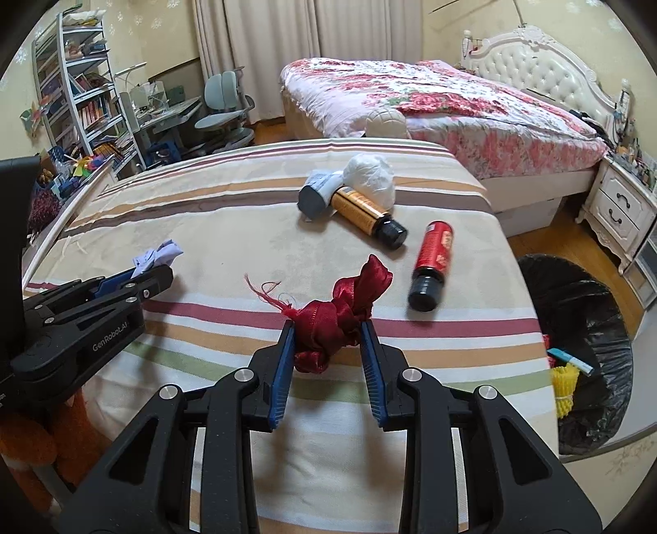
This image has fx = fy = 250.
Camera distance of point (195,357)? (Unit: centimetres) 14.3 centimetres
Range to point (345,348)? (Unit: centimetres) 14.2 centimetres
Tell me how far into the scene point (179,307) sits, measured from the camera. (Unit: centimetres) 17.1 centimetres
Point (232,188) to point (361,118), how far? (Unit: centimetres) 39.2 centimetres
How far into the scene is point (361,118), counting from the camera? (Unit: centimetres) 52.2 centimetres
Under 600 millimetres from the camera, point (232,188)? yes
